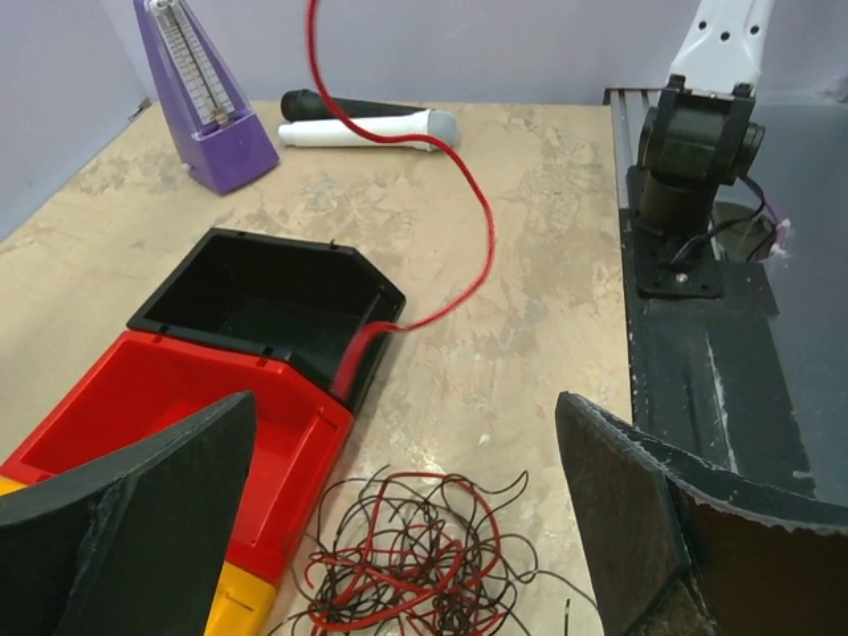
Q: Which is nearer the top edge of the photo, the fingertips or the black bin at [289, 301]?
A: the black bin at [289, 301]
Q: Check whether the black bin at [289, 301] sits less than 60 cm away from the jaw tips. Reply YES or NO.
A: YES
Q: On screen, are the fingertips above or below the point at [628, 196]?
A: below
